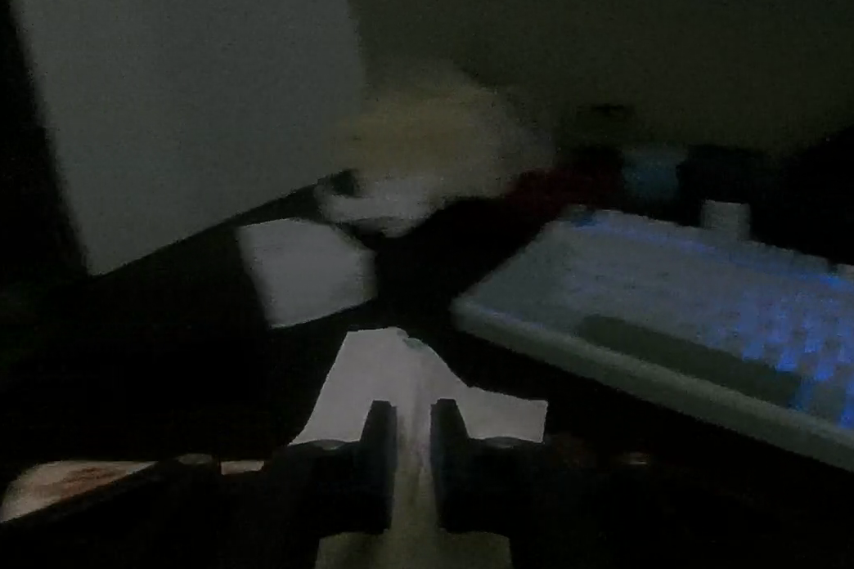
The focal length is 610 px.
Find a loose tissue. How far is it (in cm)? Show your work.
Position in the image: (308, 271)
Edge pixels: (251, 281), (370, 251)
Size in the image = sqrt((370 - 251)^2 + (281 - 251)^2) = 123 px
Physical size ≈ 7.9 cm
Depth = focal length * physical size / size in the image = 610 * 7.9 / 123 = 39.2 cm
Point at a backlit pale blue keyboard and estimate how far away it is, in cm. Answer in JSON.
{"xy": [766, 336], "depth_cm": 25.9}
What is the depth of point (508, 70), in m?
0.587
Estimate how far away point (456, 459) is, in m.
0.093
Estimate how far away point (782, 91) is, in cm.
41.1
